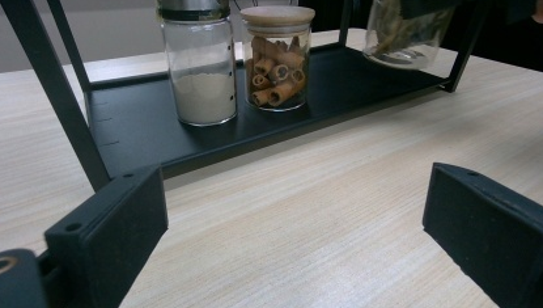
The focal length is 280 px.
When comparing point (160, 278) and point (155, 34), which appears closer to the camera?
point (160, 278)

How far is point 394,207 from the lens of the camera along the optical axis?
0.20m

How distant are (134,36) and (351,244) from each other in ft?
5.77

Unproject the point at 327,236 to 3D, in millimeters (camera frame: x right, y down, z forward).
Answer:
(35, 51, 175)

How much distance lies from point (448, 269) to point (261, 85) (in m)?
0.22

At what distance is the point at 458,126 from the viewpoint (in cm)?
30.0

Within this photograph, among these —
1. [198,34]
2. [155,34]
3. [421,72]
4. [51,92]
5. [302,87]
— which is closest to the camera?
[51,92]

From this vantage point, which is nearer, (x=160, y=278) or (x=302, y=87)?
(x=160, y=278)

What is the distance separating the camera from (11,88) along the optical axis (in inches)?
14.21

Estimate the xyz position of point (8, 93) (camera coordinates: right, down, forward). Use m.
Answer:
(-0.325, -0.075, 0.347)

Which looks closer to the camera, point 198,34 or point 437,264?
point 437,264

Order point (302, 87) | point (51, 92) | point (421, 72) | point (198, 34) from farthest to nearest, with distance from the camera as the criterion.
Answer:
point (421, 72)
point (302, 87)
point (198, 34)
point (51, 92)

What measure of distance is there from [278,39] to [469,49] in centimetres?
23.7

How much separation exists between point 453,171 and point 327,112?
208 mm

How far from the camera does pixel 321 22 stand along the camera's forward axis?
134.2cm

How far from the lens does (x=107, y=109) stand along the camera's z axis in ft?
0.96

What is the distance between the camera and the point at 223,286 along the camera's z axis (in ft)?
0.48

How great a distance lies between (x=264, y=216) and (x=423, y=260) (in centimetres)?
9.7

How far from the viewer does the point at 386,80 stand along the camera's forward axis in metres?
0.39

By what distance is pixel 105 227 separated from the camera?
62 mm

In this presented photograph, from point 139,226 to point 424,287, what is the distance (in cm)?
14.6

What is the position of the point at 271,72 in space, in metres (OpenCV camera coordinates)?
(0.000, -0.081, 0.282)

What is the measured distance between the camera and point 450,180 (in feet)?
0.27
